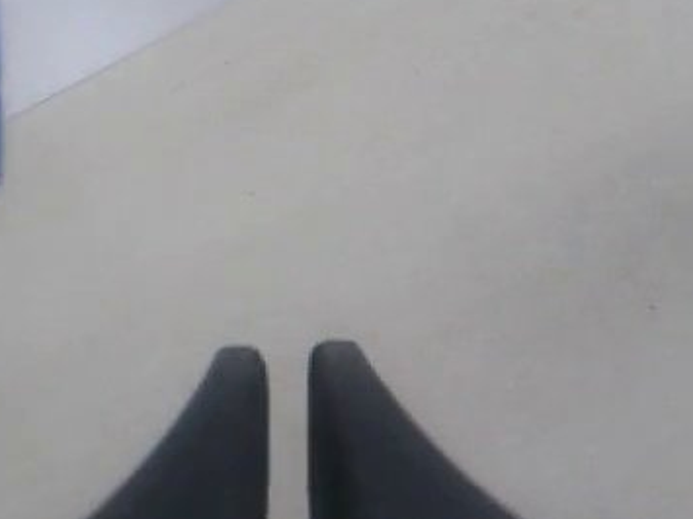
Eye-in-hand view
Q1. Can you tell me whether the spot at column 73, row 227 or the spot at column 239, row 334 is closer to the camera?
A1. spot at column 239, row 334

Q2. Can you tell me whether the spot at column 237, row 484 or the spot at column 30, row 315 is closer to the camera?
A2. spot at column 237, row 484

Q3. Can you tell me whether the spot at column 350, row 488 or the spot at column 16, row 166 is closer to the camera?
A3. spot at column 350, row 488

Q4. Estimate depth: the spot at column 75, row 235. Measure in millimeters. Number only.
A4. 489

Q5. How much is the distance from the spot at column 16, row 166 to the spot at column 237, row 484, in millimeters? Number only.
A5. 493

